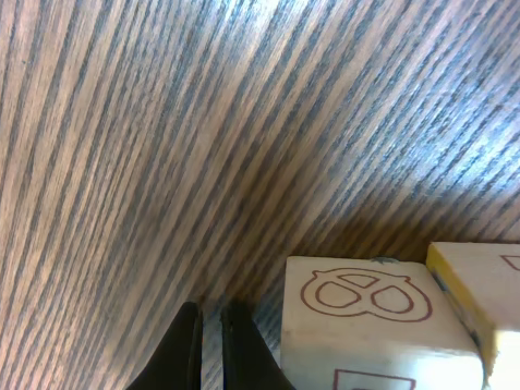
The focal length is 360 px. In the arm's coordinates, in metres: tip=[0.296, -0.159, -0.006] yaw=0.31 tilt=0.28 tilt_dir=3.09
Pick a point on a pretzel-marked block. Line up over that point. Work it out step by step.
Pretzel-marked block: pixel (374, 336)
Going straight down, the gripper lands at: (209, 312)
Offset right in the image ~ 0.035 m
Offset up in the image ~ 0.023 m (measured parallel to the ground, though from here the point appears below the landing spot)
Image right, in the arm's axes = (cos(yaw), sin(yaw)) = (cos(0.31), sin(0.31)) = (0.952, 0.305)
Image up, in the arm's axes = (-sin(yaw), cos(yaw)) = (-0.305, 0.952)
Move = offset right * image right + offset up * image up = 0.035 * (0.952, 0.305) + 0.023 * (-0.305, 0.952) = (0.026, 0.033) m
Target = tip + move = (0.296, -0.159) + (0.026, 0.033) = (0.322, -0.126) m
Length of the move = sqrt(0.026**2 + 0.033**2) = 0.042 m
Lined up before the move (within 0.02 m)? 0.042 >= 0.02, so no
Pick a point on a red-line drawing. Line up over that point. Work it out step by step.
Red-line drawing: pixel (342, 277)
Going straight down, the gripper lands at: (209, 312)
Offset right in the image ~ 0.030 m
Offset up in the image ~ 0.023 m
Image right, in the arm's axes = (cos(yaw), sin(yaw)) = (cos(0.31), sin(0.31)) = (0.952, 0.305)
Image up, in the arm's axes = (-sin(yaw), cos(yaw)) = (-0.305, 0.952)
Move = offset right * image right + offset up * image up = 0.030 * (0.952, 0.305) + 0.023 * (-0.305, 0.952) = (0.022, 0.031) m
Target = tip + move = (0.296, -0.159) + (0.022, 0.031) = (0.318, -0.128) m
Length of the move = sqrt(0.022**2 + 0.031**2) = 0.038 m
Lined up before the move (within 0.02 m)? 0.038 >= 0.02, so no
